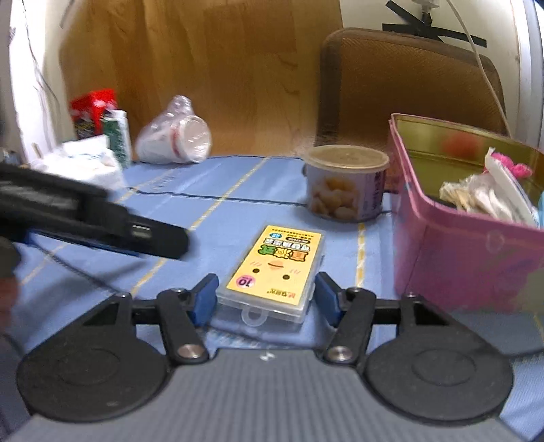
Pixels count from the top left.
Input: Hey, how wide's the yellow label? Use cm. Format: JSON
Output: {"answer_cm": 3.8}
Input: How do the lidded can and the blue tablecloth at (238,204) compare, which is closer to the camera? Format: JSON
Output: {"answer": "lidded can"}
